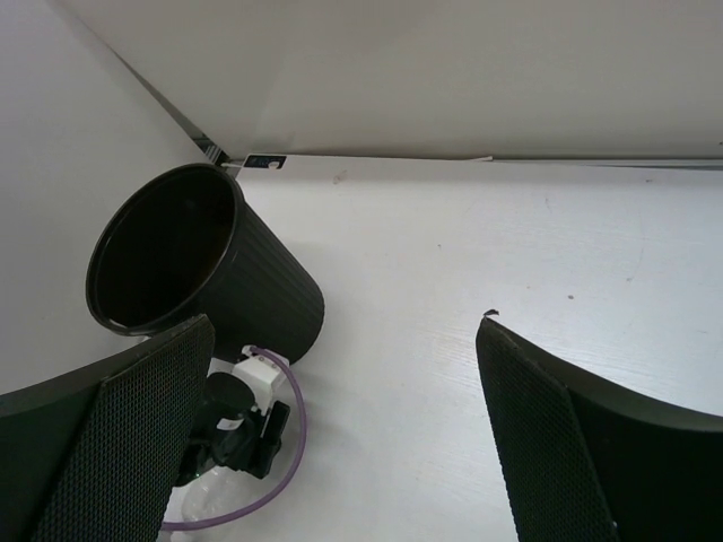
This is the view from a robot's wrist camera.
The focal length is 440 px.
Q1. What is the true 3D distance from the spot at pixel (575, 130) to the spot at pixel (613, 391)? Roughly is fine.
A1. Roughly 65 cm.

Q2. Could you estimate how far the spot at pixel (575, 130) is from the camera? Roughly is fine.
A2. Roughly 63 cm.

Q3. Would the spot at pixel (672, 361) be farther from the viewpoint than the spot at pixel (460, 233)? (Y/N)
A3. N.

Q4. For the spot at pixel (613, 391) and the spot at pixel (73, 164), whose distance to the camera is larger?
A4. The spot at pixel (73, 164).

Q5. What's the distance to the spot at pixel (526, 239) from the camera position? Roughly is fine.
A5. Roughly 65 cm.

